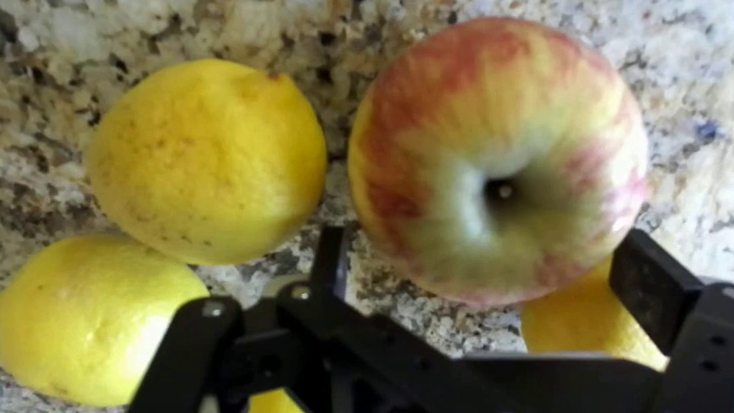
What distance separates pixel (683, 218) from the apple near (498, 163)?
As the crow flies, pixel (683, 218) to the apple near (498, 163) is 0.125 meters.
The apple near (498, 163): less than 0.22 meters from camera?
yes
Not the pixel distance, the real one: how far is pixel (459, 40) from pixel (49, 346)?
From pixel (459, 40) to pixel (49, 346) it is 0.153 meters.
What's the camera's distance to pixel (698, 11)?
In this image, the depth of pixel (698, 11) is roughly 0.162 meters.
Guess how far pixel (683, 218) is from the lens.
From the lens, pixel (683, 218) is about 0.197 meters away.
